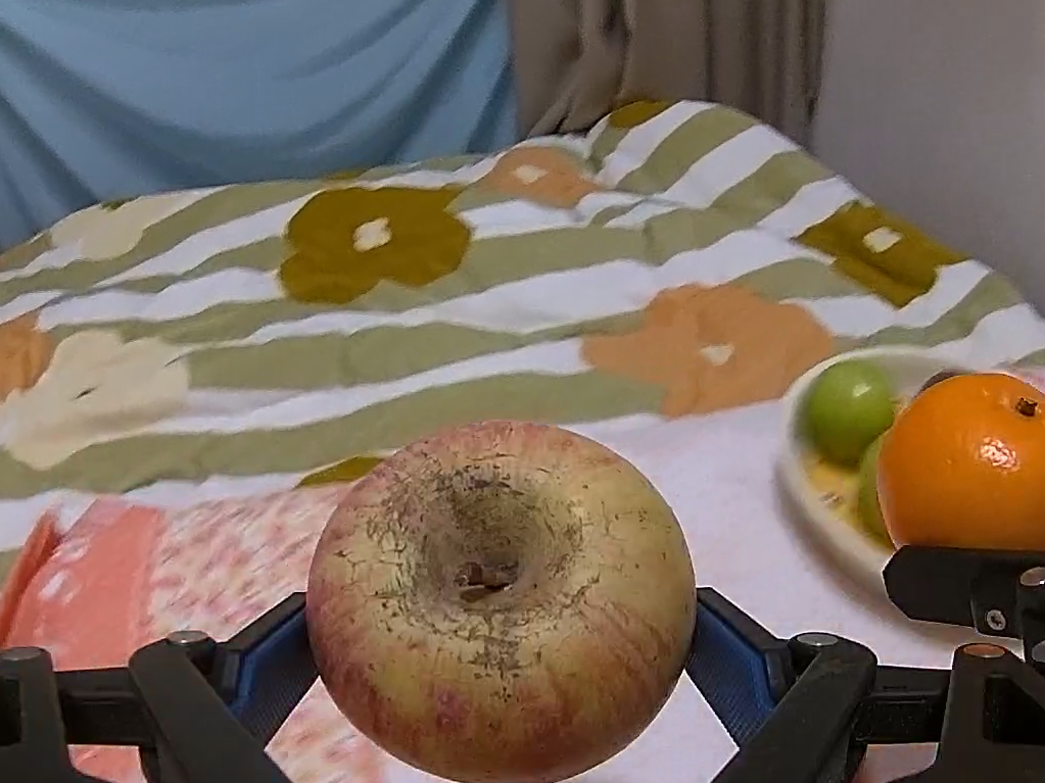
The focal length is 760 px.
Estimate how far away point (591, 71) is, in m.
1.206
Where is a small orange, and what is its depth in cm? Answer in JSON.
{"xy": [985, 461], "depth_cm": 14.8}
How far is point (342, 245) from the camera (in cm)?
96.6
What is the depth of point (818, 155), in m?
1.450
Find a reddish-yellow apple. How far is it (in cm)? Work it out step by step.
Position in the image: (503, 586)
Edge pixels: (306, 603), (694, 603)
Apparent size = 694 - 306 = 388 px
Actual size ~ 6.5 cm
Depth = focal length * actual size / apparent size = 760 * 6.5 / 388 = 12.7 cm
